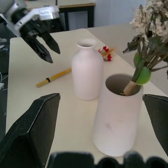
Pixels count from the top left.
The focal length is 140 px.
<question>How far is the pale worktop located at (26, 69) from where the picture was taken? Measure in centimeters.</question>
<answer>Approx. 46.6 cm.</answer>
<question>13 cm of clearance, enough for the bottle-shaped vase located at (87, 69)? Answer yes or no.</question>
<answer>Yes.</answer>
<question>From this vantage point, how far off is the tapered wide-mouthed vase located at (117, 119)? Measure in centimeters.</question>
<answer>Approx. 19.9 cm.</answer>
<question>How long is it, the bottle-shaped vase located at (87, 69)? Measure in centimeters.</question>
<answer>Approx. 15.1 cm.</answer>
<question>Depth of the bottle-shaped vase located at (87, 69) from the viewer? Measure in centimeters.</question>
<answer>Approx. 30.5 cm.</answer>
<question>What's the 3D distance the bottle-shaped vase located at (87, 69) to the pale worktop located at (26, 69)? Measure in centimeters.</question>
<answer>Approx. 26.7 cm.</answer>
